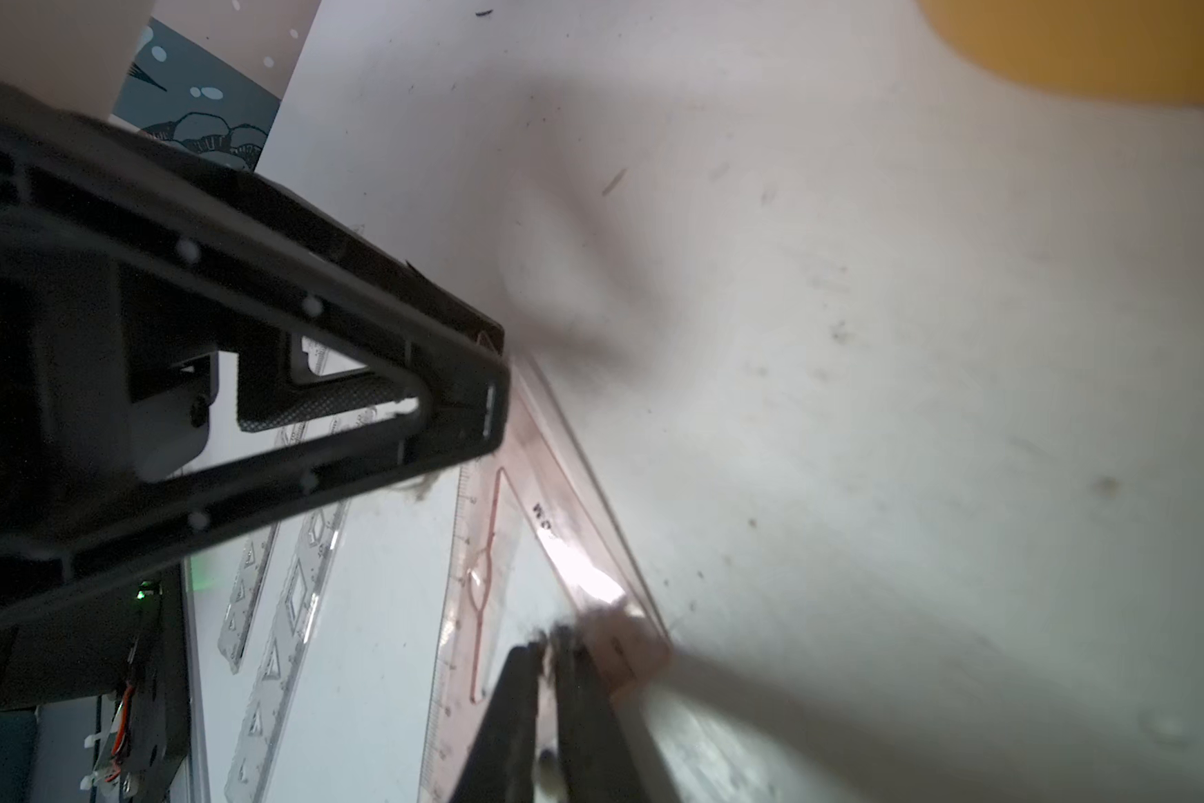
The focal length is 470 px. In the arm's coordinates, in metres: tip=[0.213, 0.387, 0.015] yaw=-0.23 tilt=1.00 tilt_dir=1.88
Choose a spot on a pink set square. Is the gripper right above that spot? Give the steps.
Pink set square: at (545, 522)
Where the gripper would land: (572, 662)
Error right in the picture ~ -0.007 m
Error up in the picture ~ 0.028 m
Picture right, in the arm's axes = (cos(yaw), sin(yaw)) = (cos(-0.23), sin(-0.23)) = (0.974, -0.228)
Picture up, in the arm's axes = (-sin(yaw), cos(yaw)) = (0.228, 0.974)
Move = error right * picture right + error up * picture up = -0.007 * (0.974, -0.228) + 0.028 * (0.228, 0.974) = (0.000, 0.029) m
New position = tip + move = (0.213, 0.387) + (0.000, 0.029) = (0.213, 0.416) m
Length of the move = sqrt(0.000**2 + 0.029**2) = 0.029 m
Lined up (within 0.02 m)? 0.029 >= 0.02, so no
